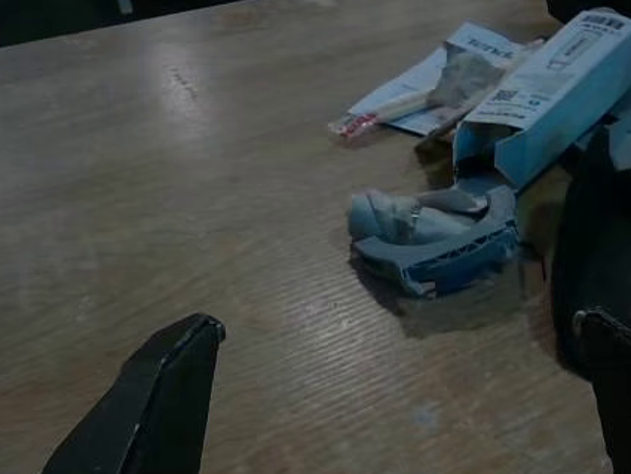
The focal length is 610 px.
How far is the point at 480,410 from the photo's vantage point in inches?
6.92

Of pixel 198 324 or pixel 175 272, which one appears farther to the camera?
pixel 175 272

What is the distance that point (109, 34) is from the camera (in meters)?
0.488

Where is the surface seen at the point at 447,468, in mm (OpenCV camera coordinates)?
(36, 63, 162)

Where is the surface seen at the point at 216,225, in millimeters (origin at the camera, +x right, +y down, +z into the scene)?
(-42, -5, 267)

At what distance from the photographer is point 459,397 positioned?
0.181 metres

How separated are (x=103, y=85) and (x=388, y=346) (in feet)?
0.966

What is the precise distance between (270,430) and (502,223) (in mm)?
109

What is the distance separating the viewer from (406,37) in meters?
0.429

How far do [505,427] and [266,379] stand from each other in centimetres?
7.5

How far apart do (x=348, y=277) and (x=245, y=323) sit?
0.139 feet

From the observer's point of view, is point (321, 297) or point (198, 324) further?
point (321, 297)

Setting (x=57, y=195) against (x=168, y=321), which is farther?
(x=57, y=195)

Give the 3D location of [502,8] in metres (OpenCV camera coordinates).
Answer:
(0.143, -0.174, 0.459)

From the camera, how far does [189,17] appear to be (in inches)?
19.97

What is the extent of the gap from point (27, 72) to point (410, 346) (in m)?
0.363

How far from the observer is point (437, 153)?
299 mm

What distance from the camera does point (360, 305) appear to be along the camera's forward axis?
21.8 cm

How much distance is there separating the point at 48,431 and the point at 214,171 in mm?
151

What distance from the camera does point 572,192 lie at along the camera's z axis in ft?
0.724

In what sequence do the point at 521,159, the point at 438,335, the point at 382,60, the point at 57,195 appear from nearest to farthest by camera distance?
the point at 438,335
the point at 521,159
the point at 57,195
the point at 382,60

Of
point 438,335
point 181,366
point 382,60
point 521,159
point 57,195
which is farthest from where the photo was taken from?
point 382,60

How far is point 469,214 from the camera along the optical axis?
0.771ft
